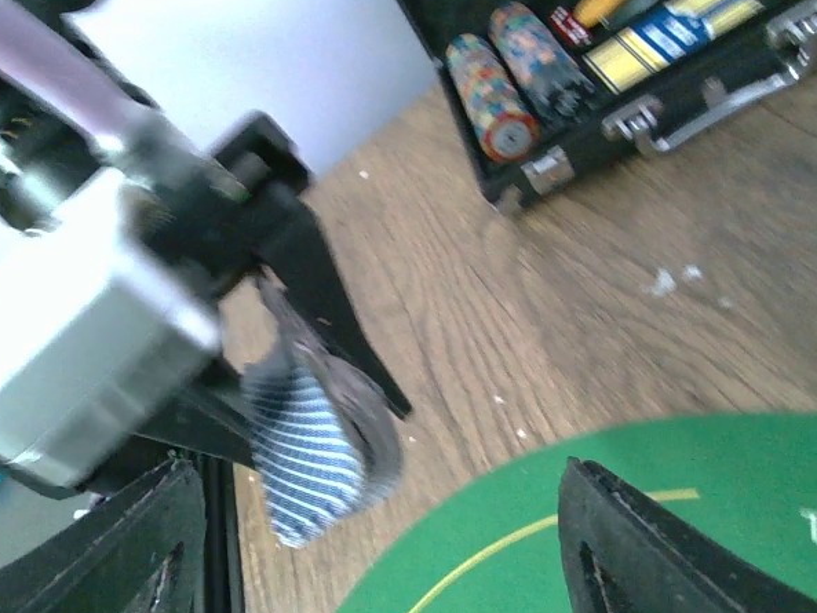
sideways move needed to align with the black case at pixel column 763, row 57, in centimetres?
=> 22.1 cm right
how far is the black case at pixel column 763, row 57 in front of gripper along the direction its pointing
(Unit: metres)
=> 0.269 m
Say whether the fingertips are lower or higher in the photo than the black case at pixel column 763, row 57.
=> lower
